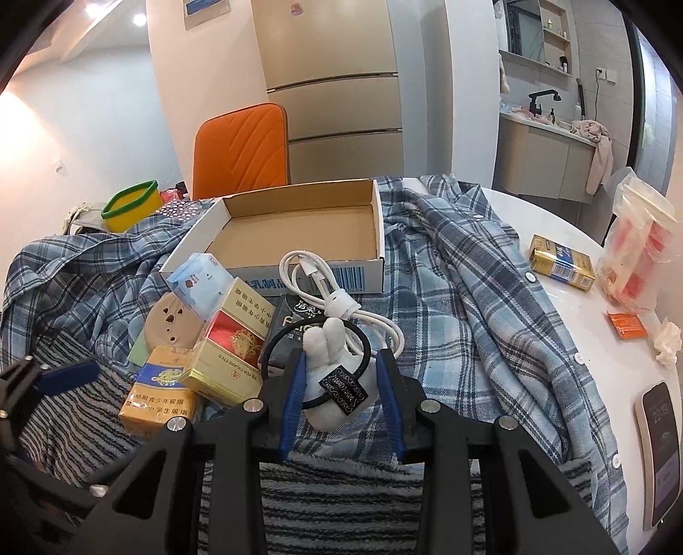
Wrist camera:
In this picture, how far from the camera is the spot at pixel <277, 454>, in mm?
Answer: 64 millimetres.
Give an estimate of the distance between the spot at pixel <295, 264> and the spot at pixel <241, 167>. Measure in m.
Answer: 0.467 metres.
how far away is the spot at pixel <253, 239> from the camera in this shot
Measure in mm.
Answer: 333 millimetres.
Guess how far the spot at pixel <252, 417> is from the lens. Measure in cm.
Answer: 7.2 centimetres.
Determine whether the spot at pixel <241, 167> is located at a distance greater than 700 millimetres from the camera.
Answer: No.
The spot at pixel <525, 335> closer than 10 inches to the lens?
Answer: Yes.
